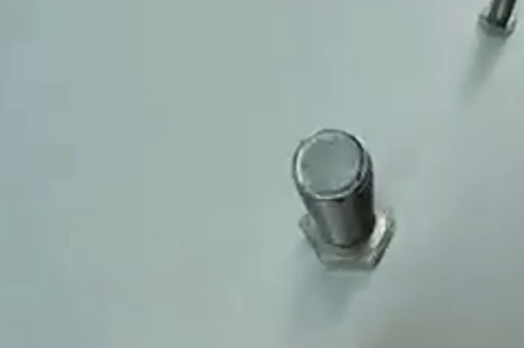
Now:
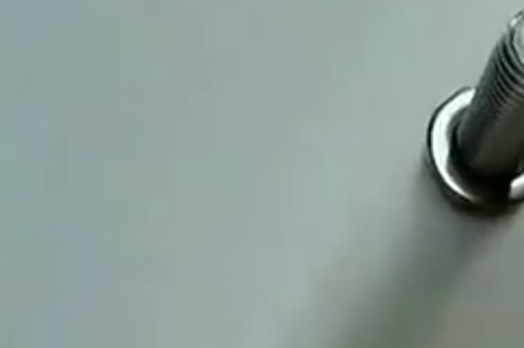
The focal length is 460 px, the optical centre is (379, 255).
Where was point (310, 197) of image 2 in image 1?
[217, 271]
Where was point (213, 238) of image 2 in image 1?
[150, 307]
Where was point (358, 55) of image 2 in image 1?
[249, 148]
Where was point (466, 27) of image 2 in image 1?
[339, 109]
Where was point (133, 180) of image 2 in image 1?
[89, 263]
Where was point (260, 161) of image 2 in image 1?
[179, 244]
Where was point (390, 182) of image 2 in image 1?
[276, 254]
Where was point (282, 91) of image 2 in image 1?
[192, 185]
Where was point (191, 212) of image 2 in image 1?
[133, 287]
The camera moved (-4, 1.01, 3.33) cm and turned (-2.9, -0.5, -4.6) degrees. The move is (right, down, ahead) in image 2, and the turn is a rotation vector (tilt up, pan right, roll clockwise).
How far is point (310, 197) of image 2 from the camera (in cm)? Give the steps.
Match in image 1: (217, 271)
Lens distortion: too large to triangulate
Depth ≈ 13.6 cm
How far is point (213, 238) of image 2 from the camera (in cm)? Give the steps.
Match in image 1: (150, 307)
Lens distortion: too large to triangulate
Depth ≈ 13.4 cm
